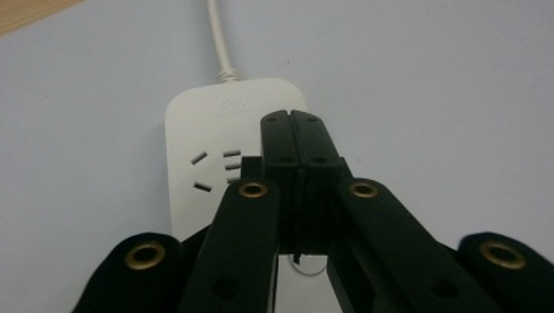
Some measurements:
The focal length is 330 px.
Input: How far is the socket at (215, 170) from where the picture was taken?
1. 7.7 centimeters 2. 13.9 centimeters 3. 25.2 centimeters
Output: 2
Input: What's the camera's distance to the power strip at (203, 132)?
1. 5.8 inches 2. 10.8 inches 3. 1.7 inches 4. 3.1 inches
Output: 1
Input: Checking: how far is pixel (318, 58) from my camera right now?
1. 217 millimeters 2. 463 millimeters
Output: 1
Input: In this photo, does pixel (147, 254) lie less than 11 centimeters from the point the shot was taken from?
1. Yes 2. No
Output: 1
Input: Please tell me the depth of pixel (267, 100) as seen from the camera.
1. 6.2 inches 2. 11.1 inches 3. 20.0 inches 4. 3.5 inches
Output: 1
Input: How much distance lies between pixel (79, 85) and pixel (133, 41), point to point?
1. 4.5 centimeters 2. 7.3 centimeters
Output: 1
